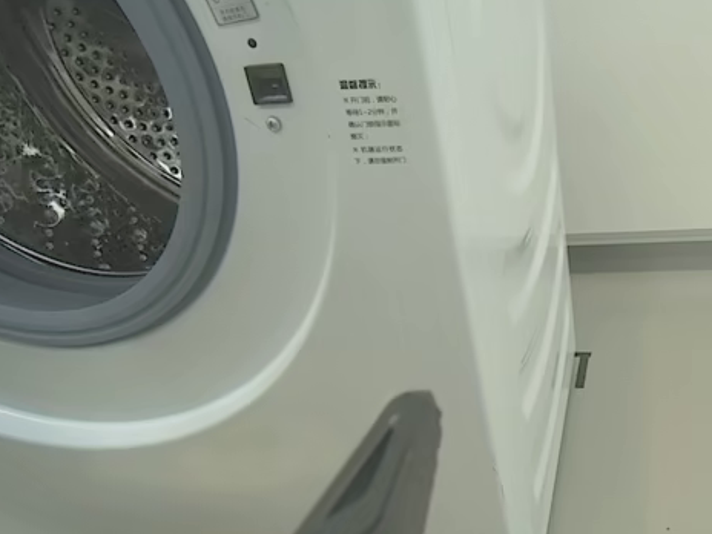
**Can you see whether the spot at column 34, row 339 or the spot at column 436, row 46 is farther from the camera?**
spot at column 34, row 339

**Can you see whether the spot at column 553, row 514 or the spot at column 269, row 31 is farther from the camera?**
spot at column 553, row 514

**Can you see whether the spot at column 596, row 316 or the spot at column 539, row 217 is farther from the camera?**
spot at column 596, row 316

